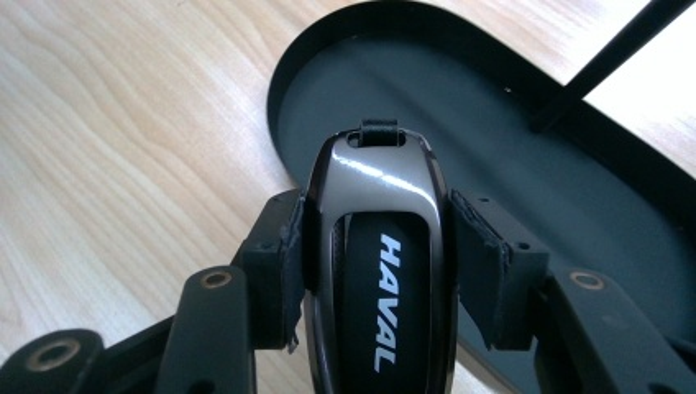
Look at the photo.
Between the black oval tray at (576, 197) and the glossy black car key fob at (378, 247), how far is it? Tell me briefly.
Answer:
Just about 7.7 inches.
Between pixel (297, 43) and pixel (66, 84), how far is it? Tell me briefly.
Answer:
Just about 6.7 inches.
Between pixel (457, 137) and pixel (409, 179), how far is it? Tell me briefly.
Answer:
Just about 6.4 inches.
Between pixel (481, 283) and pixel (268, 289), how far is it? Tell me briefly.
Answer:
Just about 1.8 inches.
